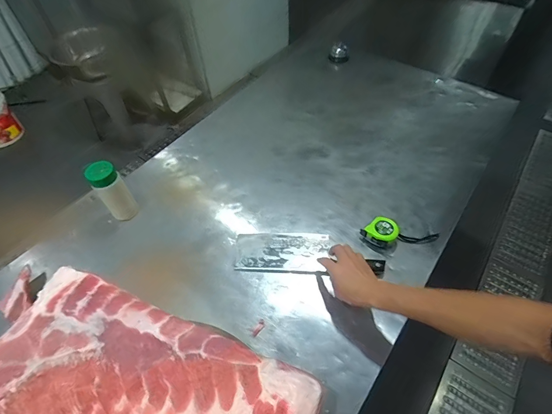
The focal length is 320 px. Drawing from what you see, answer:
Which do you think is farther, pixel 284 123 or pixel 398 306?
pixel 284 123

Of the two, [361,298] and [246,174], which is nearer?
[361,298]

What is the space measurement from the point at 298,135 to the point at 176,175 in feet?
1.271

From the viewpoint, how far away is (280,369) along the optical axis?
0.510 meters

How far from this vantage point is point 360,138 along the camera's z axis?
0.948 m

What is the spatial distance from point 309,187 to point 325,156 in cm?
13.4

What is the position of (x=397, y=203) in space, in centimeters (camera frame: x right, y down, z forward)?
(31.1, -0.8, 82.2)

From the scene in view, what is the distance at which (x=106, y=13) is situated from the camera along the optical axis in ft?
5.974

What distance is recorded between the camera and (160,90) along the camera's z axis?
2080mm

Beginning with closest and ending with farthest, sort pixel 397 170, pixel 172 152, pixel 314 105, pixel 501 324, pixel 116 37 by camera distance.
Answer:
pixel 501 324 → pixel 397 170 → pixel 172 152 → pixel 314 105 → pixel 116 37

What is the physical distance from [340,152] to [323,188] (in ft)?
0.510

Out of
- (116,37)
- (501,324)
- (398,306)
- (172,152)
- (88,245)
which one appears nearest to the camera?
(501,324)

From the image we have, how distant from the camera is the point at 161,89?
2.089 metres

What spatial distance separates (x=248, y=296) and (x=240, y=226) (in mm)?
178

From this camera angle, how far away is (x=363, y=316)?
0.670m

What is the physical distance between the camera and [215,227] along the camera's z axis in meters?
0.793

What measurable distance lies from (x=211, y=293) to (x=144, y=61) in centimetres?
181.9

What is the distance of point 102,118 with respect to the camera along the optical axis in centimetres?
193.0

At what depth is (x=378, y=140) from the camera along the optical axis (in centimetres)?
93.0

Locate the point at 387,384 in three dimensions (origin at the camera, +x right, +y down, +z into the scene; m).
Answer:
(0.383, 0.608, 1.099)

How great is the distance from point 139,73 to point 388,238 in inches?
76.41

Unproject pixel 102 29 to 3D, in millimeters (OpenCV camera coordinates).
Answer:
(-1034, -1057, 1911)
